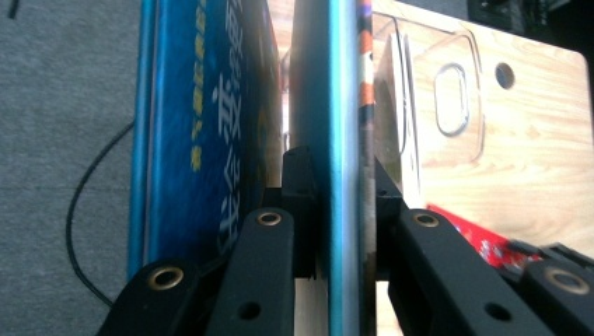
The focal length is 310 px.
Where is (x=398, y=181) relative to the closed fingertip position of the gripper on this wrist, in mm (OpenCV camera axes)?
(90, 11, 189)

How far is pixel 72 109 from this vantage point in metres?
0.86

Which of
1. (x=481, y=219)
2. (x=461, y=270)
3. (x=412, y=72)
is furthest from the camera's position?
(x=481, y=219)

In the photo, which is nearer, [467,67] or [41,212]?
[467,67]

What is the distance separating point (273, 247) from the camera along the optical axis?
0.210ft

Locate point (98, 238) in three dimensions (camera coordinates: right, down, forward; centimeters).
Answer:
(-55.7, 19.8, 84.7)

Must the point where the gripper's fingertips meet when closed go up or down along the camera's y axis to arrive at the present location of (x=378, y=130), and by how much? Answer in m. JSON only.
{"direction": "up", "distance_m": 0.043}

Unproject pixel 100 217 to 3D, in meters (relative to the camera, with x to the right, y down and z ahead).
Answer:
(-0.556, 0.140, 0.853)

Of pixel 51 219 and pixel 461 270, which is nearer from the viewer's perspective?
pixel 461 270

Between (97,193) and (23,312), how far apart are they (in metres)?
0.34

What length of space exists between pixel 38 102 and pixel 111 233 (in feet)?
1.34

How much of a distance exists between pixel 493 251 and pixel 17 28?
1.25m

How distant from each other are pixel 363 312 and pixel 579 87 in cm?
81.7

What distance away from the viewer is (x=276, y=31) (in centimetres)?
38.7

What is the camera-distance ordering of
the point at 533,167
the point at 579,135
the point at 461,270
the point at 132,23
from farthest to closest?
the point at 132,23 → the point at 579,135 → the point at 533,167 → the point at 461,270

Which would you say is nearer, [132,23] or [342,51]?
[342,51]

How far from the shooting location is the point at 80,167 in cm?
84.9

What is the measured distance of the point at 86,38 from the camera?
2.910ft

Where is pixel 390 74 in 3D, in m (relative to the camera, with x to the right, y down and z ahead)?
(0.095, -0.095, 0.310)

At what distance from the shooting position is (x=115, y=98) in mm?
898

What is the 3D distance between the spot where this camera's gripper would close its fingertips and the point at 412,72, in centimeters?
23.0

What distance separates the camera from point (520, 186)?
529 mm

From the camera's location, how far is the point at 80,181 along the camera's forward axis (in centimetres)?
84.5

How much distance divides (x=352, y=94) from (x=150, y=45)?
4.9cm

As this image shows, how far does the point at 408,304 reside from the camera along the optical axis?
0.232 feet

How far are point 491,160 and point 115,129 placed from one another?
946 mm

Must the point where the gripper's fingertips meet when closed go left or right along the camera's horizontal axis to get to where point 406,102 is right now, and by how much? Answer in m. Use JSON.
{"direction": "right", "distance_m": 0.096}
